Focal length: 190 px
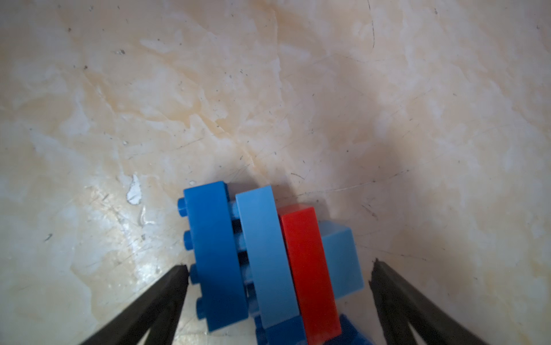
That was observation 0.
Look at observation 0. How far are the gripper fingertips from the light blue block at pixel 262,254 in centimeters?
1.4 cm

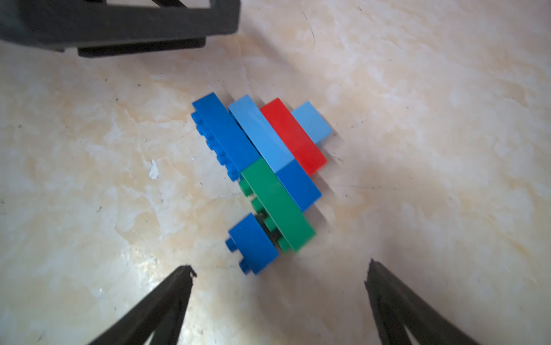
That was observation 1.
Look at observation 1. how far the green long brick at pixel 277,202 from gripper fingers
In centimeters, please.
5.0 cm

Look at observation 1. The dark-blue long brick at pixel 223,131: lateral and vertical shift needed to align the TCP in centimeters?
4.2 cm left, 4.7 cm up

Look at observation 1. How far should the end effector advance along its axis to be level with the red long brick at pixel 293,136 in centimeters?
8.3 cm

